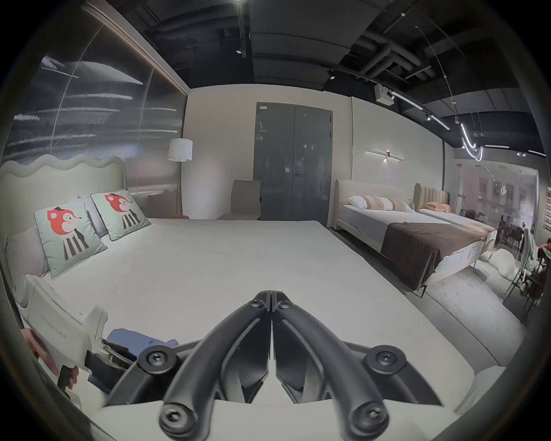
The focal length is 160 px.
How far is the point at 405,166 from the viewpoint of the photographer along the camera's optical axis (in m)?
2.922

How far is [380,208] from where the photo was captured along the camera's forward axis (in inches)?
96.12

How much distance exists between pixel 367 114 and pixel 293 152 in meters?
1.925

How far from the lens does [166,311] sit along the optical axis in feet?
1.113

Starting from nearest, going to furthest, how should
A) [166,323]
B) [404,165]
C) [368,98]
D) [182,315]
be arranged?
[166,323] < [182,315] < [368,98] < [404,165]

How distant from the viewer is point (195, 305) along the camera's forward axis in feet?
1.266

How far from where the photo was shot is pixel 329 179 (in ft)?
9.564

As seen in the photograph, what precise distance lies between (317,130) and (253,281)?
9.790ft

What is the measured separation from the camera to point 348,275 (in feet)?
1.898

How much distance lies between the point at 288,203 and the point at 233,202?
1219 mm

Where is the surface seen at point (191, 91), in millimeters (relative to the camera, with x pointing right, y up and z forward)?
(-1642, 2542, 2230)

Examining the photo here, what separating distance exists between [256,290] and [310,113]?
3.147 meters

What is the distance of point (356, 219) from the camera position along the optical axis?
7.428ft

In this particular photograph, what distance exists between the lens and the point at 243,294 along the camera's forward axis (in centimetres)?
46.4

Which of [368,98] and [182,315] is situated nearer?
[182,315]

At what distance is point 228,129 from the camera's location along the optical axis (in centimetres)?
252.5

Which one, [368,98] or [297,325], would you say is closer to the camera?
[297,325]

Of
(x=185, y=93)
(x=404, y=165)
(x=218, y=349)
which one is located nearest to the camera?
(x=218, y=349)

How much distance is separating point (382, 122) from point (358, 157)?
117.1 cm

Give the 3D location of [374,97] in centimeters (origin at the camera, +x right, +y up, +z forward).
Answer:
(223.1, 280.0, 253.8)

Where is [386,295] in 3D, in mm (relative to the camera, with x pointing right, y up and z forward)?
(376, -253, 435)

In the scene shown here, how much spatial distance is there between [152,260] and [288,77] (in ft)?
10.609

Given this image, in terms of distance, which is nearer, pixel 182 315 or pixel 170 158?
pixel 182 315
